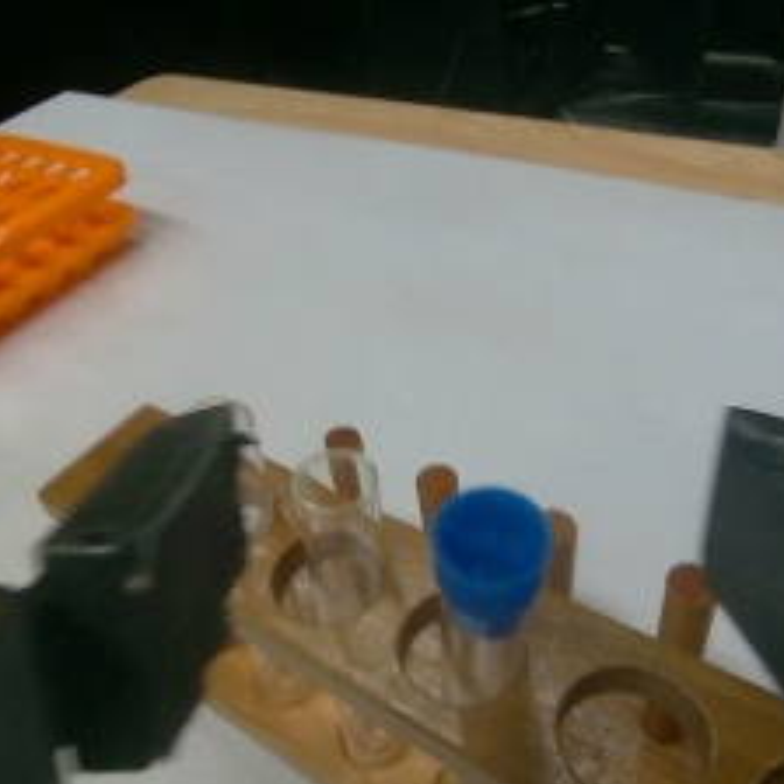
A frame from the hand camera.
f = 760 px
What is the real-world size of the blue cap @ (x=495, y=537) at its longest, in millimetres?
Roughly 21 millimetres.
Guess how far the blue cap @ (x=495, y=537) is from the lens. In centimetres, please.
Roughly 10.5 centimetres.
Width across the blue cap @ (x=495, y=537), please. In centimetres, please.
Roughly 1.5 centimetres.
